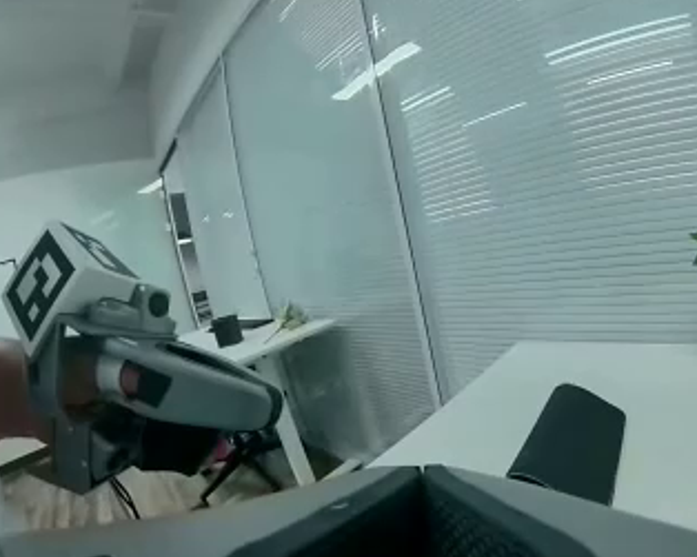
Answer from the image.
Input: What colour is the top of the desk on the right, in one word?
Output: White
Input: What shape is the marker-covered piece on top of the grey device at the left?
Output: Roughly a cube
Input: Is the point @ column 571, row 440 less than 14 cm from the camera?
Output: no
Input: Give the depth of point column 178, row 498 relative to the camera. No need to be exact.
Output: Measured from the camera, point column 178, row 498 is 179 cm away.
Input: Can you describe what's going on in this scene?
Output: This looks like an office with tall glass partitions, some with horizontal blinds behind them, and desks along the wall. On the left, someone seems to be holding a grey hand-held device topped with a block carrying square black-and-white markers. A dark, smooth object rests on the nearer desk at the right.
